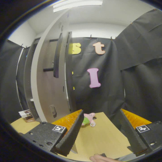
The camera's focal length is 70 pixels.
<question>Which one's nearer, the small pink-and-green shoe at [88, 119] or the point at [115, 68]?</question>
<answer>small pink-and-green shoe at [88, 119]</answer>
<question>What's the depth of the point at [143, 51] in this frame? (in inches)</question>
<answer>16.2</answer>
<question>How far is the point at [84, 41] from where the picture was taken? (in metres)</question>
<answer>1.104</answer>
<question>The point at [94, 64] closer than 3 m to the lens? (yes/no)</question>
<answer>Yes.</answer>
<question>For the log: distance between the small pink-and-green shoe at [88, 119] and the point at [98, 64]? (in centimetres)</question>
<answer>86.6</answer>
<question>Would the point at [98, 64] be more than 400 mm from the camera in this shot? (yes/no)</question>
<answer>Yes.</answer>
